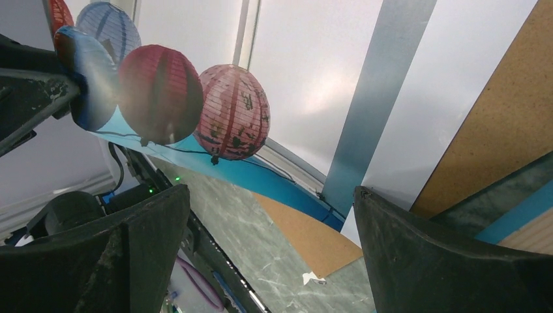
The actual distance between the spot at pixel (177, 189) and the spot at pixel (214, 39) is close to 105 millimeters.
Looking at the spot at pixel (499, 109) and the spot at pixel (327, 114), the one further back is the spot at pixel (327, 114).
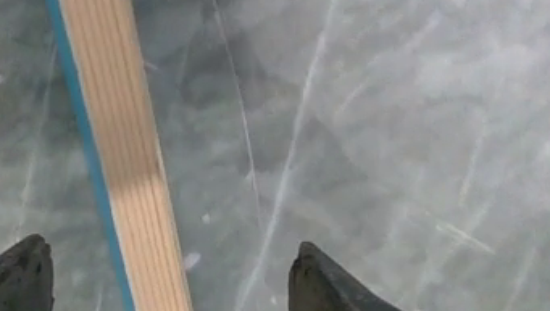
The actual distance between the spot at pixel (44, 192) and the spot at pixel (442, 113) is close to 134 millimeters.
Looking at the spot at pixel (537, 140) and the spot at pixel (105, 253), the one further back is the spot at pixel (537, 140).
